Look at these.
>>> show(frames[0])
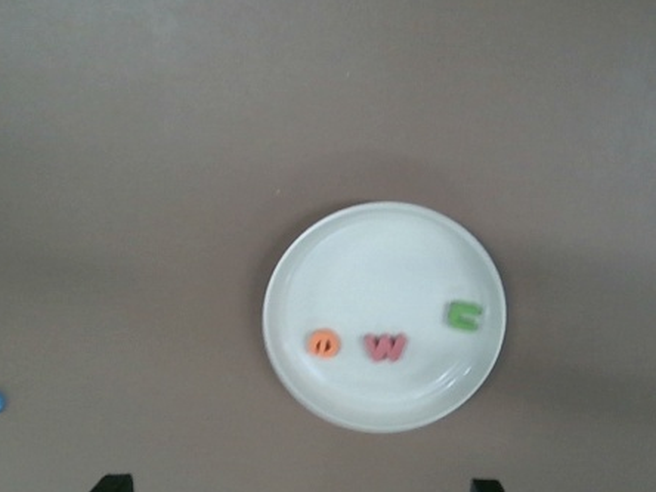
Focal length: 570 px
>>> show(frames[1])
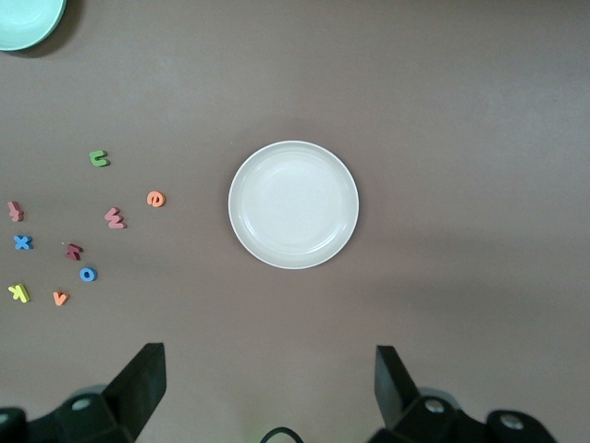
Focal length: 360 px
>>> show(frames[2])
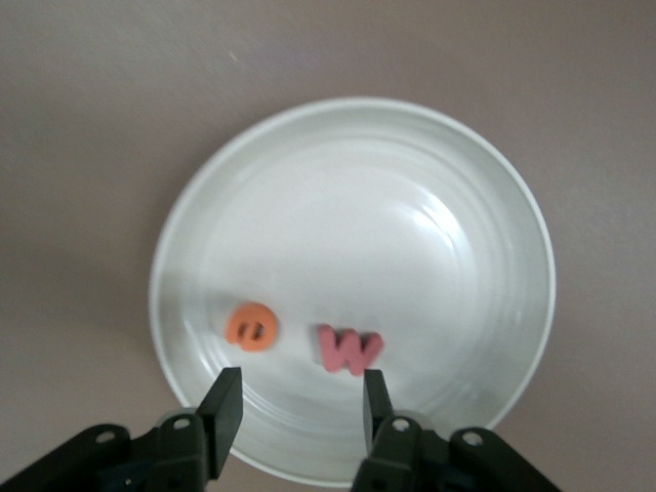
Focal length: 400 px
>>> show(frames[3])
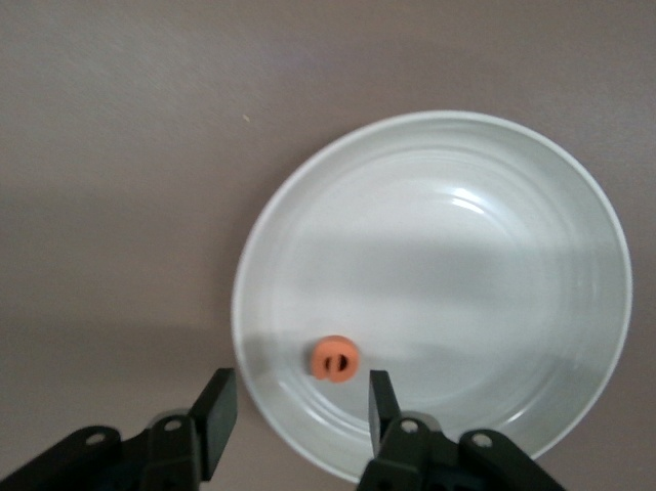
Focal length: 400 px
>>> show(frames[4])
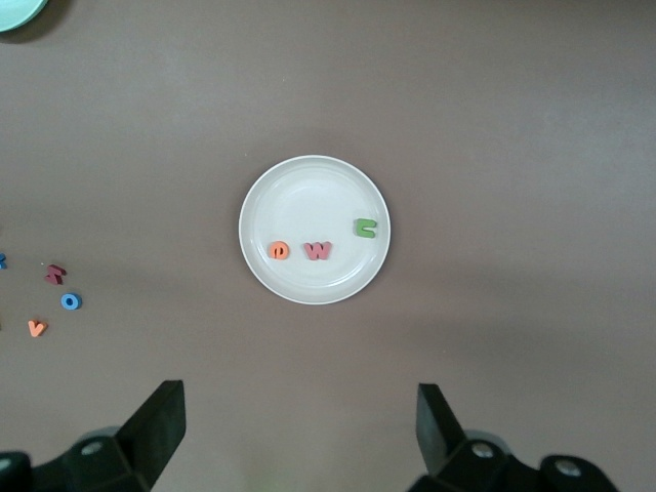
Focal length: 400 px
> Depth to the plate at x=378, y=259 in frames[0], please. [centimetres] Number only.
47
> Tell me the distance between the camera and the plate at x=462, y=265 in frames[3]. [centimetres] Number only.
21
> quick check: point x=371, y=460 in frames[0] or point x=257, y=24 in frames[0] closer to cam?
point x=257, y=24 in frames[0]
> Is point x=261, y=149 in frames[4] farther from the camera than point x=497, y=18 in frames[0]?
Yes.
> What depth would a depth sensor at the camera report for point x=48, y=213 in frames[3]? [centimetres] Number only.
20
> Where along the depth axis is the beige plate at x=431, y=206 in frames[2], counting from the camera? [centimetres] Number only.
20
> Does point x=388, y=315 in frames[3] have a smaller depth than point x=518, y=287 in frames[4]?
Yes.
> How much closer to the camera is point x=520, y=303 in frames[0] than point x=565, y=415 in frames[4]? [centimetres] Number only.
10
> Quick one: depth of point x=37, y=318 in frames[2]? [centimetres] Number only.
21
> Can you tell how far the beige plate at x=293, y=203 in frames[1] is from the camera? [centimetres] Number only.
56
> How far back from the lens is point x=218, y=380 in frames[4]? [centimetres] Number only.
60
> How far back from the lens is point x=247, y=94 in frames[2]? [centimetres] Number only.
19
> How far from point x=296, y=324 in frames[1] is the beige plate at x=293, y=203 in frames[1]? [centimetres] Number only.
21
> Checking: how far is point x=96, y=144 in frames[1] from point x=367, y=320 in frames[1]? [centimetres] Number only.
53
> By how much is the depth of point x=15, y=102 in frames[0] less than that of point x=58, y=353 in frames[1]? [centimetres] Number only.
18
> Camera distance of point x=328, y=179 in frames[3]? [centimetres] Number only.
19
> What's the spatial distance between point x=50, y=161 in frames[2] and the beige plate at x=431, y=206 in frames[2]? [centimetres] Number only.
19
